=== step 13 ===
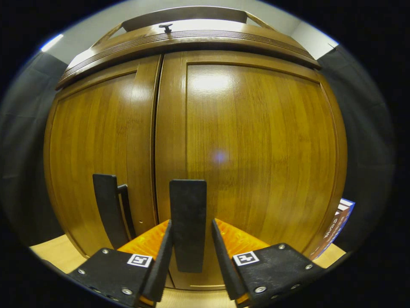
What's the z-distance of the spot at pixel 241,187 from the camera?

about 5.3 inches

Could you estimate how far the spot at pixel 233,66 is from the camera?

about 5.4 inches

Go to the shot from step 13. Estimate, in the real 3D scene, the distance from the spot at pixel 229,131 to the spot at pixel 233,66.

about 4.0 inches

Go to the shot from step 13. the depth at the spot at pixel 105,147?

about 5.3 inches

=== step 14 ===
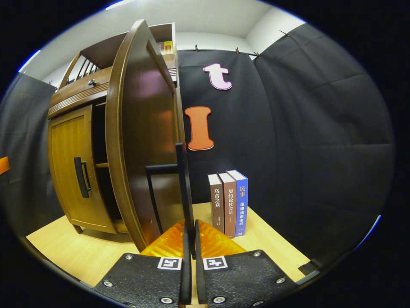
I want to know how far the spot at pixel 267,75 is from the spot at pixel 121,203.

about 30.3 inches

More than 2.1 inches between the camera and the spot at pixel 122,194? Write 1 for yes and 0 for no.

1

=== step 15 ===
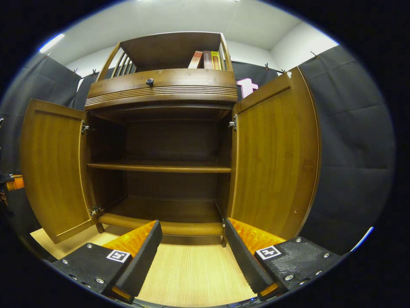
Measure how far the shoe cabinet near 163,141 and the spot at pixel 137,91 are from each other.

about 10.4 inches

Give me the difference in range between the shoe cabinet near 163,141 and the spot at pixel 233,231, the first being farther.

about 14.9 inches

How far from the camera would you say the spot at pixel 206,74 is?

about 10.1 inches

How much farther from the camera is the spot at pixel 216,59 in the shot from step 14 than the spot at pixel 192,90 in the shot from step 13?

13.1 inches

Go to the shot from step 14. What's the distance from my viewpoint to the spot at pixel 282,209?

about 22.0 inches

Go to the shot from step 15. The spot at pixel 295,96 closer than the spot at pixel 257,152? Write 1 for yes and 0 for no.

1

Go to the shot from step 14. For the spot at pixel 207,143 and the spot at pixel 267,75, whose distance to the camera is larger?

the spot at pixel 267,75

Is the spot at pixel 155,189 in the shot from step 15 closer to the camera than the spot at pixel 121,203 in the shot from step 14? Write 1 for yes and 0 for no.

0

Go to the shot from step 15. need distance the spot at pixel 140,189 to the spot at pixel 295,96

about 22.3 inches

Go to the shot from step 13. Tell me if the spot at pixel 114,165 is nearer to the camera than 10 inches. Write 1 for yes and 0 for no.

1

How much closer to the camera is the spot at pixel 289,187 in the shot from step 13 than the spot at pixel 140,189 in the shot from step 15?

13.7 inches

